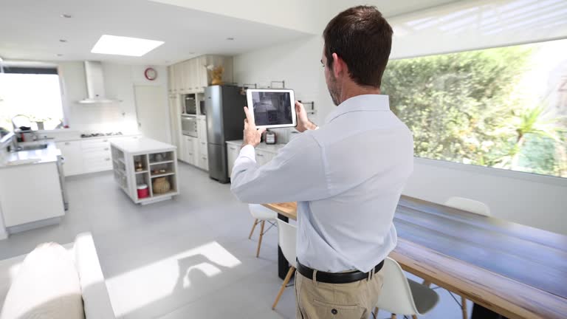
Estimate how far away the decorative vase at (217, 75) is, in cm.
522.9
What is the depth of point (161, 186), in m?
4.301
